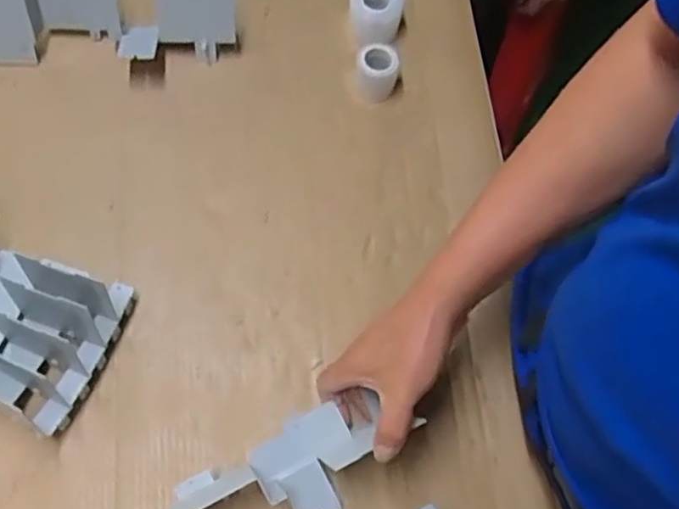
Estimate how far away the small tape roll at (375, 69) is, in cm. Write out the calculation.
Edges: (378, 43), (378, 103)
Physical span ≈ 6.5 cm
Span in the image = 103 - 43 = 60 px
Focal length ≈ 660 px
Depth = focal length × physical span / span in the image = 660 × 6.5 / 60 = 71.5 cm
